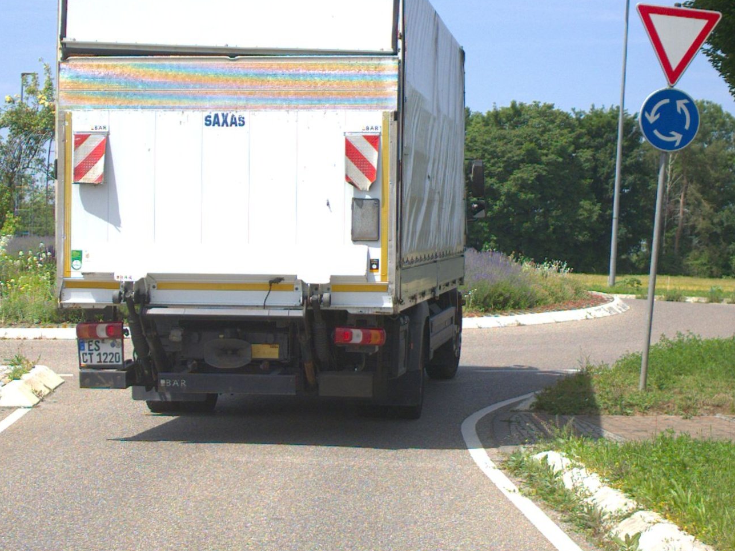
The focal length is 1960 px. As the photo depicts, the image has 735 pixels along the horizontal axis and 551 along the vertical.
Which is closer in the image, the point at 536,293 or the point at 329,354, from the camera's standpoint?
the point at 329,354

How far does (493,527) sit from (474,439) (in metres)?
4.89

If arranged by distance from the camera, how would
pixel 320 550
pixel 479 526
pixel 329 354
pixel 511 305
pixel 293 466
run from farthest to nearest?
pixel 511 305 > pixel 329 354 > pixel 293 466 > pixel 479 526 > pixel 320 550

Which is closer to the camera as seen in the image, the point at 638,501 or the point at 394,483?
the point at 638,501

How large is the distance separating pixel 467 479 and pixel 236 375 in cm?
255

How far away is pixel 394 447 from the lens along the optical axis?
48.0 feet

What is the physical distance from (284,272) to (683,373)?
6983 millimetres

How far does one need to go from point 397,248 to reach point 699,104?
587cm

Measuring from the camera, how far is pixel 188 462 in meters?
13.4

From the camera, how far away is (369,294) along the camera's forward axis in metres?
13.9

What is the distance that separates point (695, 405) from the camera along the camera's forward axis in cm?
1804

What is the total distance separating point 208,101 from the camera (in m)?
14.0

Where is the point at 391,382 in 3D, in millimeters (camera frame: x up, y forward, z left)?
(-879, 16178, -196)

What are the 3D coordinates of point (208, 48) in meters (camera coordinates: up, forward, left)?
(1.62, 14.04, 1.14)

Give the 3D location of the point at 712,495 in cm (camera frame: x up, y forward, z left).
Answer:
(-115, 1036, -182)

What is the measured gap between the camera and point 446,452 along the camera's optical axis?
14488mm

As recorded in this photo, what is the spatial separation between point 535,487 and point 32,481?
3.17m

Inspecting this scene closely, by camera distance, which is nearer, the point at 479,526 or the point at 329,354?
the point at 479,526

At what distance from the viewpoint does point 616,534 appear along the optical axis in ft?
33.5

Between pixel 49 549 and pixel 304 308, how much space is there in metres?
4.44

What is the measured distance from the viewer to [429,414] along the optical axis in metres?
16.6

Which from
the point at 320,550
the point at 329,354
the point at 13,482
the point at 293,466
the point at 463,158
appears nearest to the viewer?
the point at 320,550

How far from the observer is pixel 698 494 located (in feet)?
33.8
